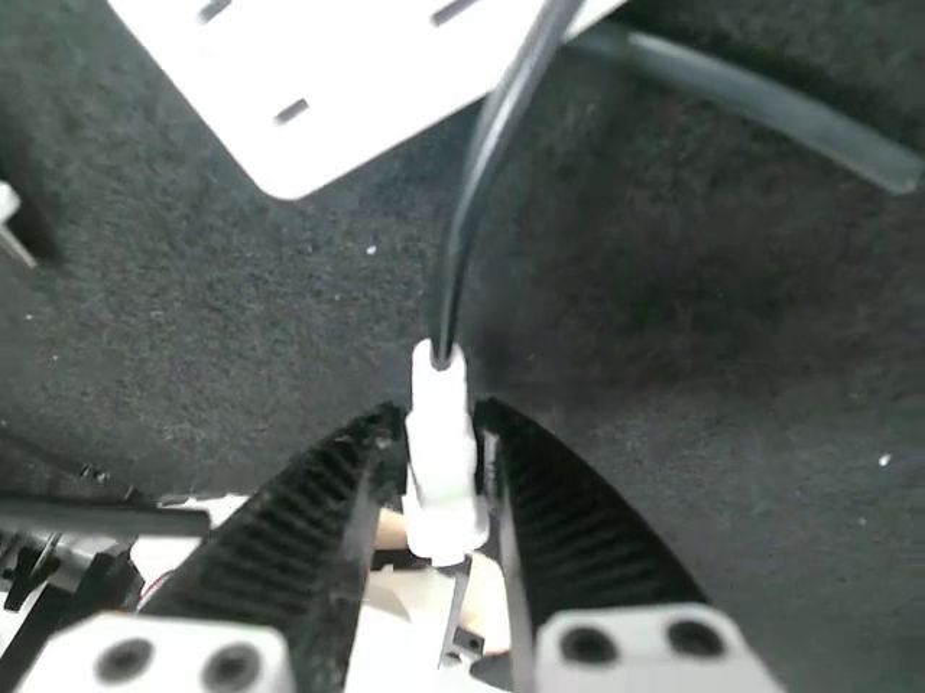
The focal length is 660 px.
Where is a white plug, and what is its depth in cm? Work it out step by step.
Position in the image: (440, 498)
Edges: (408, 452), (477, 452)
Size in pixels = 477 − 408 = 69 px
True size ≈ 1.3 cm
Distance = focal length × true size ÷ size in pixels = 660 × 1.3 ÷ 69 = 12.4 cm
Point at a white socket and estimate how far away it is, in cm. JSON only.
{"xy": [363, 71], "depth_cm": 7.0}
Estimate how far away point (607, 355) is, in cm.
12.3
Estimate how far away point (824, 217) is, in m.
0.095
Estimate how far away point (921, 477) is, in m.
0.130
